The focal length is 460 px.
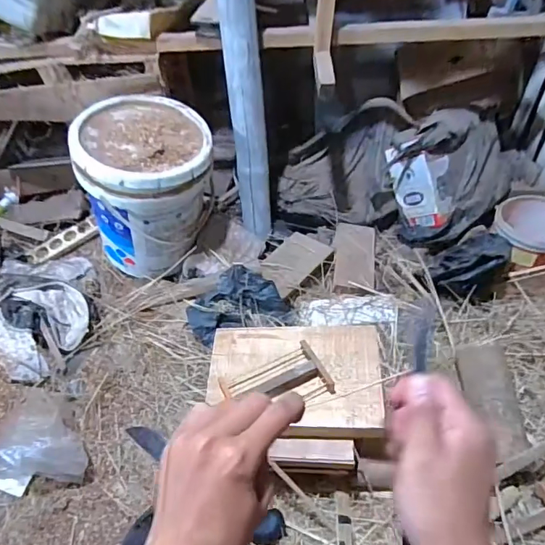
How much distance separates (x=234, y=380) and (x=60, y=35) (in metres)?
0.867

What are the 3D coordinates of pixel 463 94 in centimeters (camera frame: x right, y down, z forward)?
(51.4, -46.8, 137.4)

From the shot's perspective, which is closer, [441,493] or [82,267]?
[441,493]

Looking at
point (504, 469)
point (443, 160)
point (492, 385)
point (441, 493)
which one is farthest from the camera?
point (443, 160)

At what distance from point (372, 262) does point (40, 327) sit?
79.7 centimetres

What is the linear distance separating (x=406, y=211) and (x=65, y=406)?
3.115 feet

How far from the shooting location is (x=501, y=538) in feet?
2.352

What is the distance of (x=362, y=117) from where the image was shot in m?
1.274

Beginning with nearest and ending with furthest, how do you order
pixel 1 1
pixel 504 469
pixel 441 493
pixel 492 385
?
1. pixel 441 493
2. pixel 504 469
3. pixel 492 385
4. pixel 1 1

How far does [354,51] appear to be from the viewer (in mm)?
1423

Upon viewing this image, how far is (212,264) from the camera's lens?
115.2 cm

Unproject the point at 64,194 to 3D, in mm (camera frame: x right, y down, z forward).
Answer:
(-629, -222, 1393)

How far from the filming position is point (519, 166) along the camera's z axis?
4.388 feet

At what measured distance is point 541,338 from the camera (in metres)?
0.926

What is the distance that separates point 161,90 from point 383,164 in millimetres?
574

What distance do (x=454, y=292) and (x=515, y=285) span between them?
137mm

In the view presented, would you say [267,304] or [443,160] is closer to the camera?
[267,304]

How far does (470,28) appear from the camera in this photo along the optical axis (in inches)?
50.93

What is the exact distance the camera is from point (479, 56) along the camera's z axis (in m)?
1.326

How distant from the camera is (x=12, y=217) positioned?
1.299m

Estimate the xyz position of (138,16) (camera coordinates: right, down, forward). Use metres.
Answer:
(-0.287, -0.527, 1.035)

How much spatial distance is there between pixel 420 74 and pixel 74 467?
128.0cm

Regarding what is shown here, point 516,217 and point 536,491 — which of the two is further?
point 516,217
